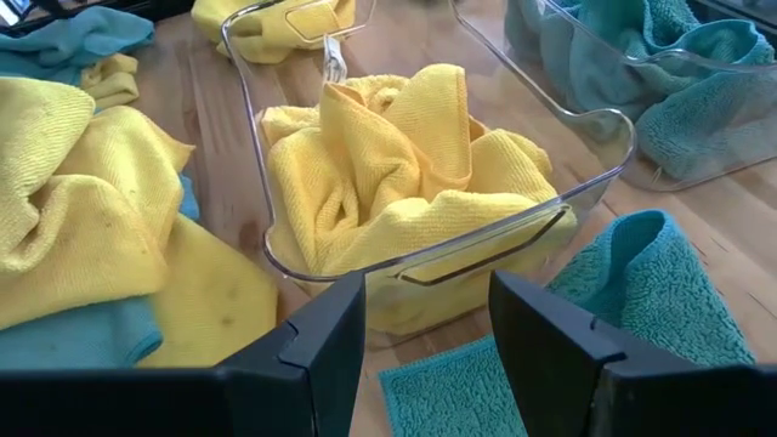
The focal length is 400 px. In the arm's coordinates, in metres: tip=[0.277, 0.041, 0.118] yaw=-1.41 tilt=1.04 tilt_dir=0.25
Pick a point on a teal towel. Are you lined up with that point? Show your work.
Teal towel: at (631, 291)
Spot straight below the gripper: (452, 409)
Offset right in the image ~ 0.096 m
Offset up in the image ~ 0.044 m
Image right, in the arm's axes = (cos(yaw), sin(yaw)) = (cos(-1.41), sin(-1.41)) = (0.160, -0.987)
Image up, in the arm's axes = (-sin(yaw), cos(yaw)) = (0.987, 0.160)
Move = offset right * image right + offset up * image up = 0.096 * (0.160, -0.987) + 0.044 * (0.987, 0.160) = (0.059, -0.088) m
New position = tip + move = (0.277, 0.041) + (0.059, -0.088) = (0.336, -0.047) m
Distance to move = sqrt(0.059**2 + (-0.088)**2) = 0.106 m
Lined up (within 0.02 m)? 0.106 >= 0.02, so no
